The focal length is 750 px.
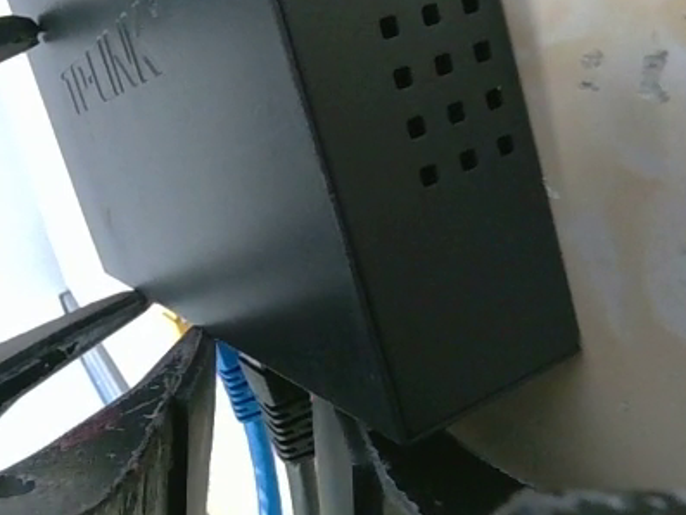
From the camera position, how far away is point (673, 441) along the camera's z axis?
3.15 inches

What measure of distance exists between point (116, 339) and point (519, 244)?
419mm

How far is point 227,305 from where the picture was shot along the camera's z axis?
4.50 inches

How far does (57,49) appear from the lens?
155 millimetres

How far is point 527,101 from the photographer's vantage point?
0.080m

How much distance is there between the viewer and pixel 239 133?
85 mm

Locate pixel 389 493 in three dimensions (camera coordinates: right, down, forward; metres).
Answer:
(0.004, 0.022, 0.072)

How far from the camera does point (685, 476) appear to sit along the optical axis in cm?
8.1

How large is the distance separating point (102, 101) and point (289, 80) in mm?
80

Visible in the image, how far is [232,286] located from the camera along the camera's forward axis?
0.109 metres

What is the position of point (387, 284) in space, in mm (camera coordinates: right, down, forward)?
(4, 3, 74)

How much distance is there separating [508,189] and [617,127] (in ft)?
0.041

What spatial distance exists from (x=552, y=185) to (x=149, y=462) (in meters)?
0.053

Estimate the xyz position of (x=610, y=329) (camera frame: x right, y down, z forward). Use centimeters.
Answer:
(2.8, 0.8, 8.2)

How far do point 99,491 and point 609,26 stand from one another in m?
0.063

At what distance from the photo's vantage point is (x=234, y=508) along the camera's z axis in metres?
0.311

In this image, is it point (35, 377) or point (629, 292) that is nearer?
point (629, 292)

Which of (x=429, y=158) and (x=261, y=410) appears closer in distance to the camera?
(x=429, y=158)

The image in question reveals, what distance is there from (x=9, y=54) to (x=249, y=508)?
0.198 m

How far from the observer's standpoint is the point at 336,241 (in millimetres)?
74
